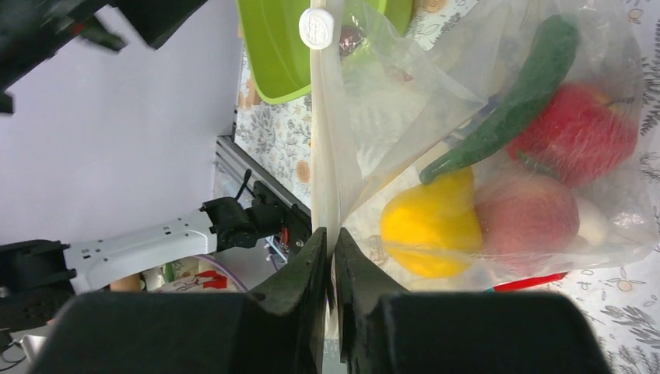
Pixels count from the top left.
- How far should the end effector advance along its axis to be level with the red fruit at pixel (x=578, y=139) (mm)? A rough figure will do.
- Approx. 111 mm
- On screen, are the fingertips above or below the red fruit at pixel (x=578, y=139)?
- Below
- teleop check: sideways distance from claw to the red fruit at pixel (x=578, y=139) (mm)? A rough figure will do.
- 187 mm to the right
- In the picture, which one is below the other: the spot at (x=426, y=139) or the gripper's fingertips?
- The gripper's fingertips
